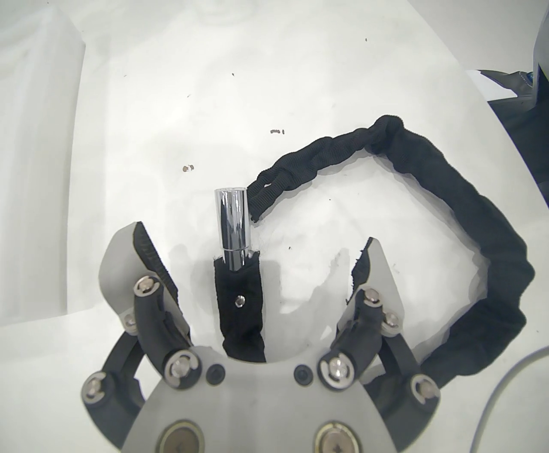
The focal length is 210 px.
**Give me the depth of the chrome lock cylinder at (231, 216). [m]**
About 0.113 m.

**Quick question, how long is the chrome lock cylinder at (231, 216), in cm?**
About 4.7 cm.

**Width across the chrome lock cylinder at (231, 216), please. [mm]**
About 17 mm.

